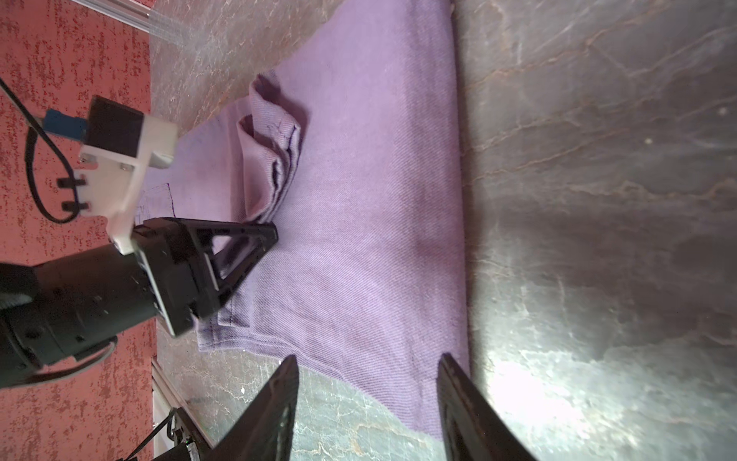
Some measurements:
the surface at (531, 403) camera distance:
12.6 centimetres.
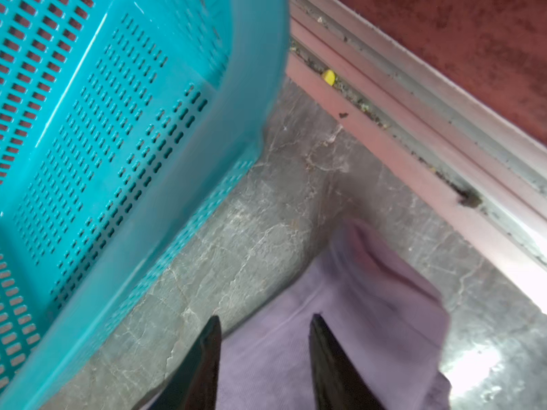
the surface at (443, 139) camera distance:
15.0 centimetres.
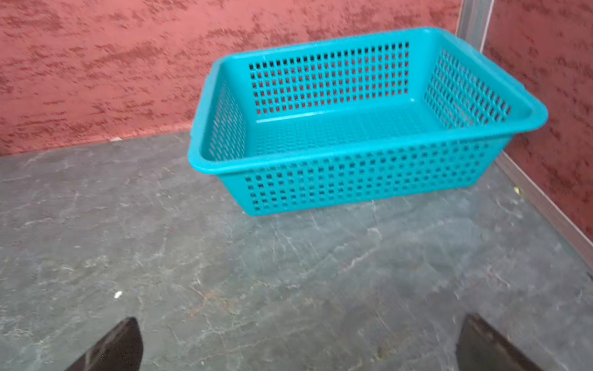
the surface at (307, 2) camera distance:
45.9 centimetres.
